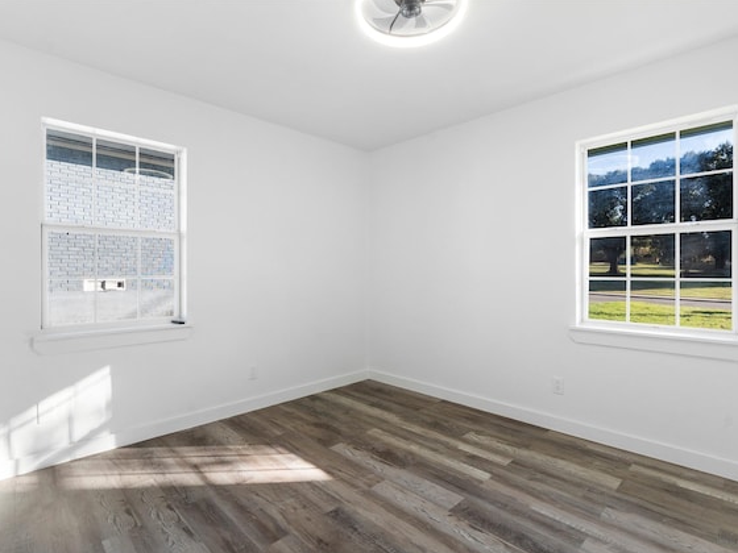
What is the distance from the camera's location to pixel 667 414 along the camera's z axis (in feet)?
9.26

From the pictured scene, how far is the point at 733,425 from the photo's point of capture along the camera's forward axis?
259 centimetres

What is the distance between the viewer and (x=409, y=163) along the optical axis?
4470 millimetres

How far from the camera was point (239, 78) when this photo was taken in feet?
10.0

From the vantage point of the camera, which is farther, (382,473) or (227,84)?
(227,84)

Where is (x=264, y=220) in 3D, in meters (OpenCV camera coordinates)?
(-1.02, -0.54, 3.91)

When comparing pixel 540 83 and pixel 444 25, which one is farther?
pixel 540 83

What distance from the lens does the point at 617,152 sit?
3163mm

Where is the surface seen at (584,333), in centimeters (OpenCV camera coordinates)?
(169, 45, 319)

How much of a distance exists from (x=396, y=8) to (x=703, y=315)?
9.27ft

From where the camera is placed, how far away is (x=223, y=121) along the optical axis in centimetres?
359

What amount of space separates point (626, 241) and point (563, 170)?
736 mm

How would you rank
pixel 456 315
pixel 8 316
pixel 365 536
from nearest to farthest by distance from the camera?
1. pixel 365 536
2. pixel 8 316
3. pixel 456 315

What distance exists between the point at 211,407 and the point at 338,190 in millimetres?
2610

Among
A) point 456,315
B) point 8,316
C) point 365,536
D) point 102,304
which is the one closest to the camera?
point 365,536

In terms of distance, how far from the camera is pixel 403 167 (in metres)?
4.52

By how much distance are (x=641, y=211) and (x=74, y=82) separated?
166 inches

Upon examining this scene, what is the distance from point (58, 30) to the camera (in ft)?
8.04

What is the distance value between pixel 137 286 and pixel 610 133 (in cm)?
385

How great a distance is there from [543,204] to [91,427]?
3890 millimetres

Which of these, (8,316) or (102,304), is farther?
(102,304)

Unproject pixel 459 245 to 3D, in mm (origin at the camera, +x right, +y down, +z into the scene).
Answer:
(897, -308, 4025)

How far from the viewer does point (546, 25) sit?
8.00 feet
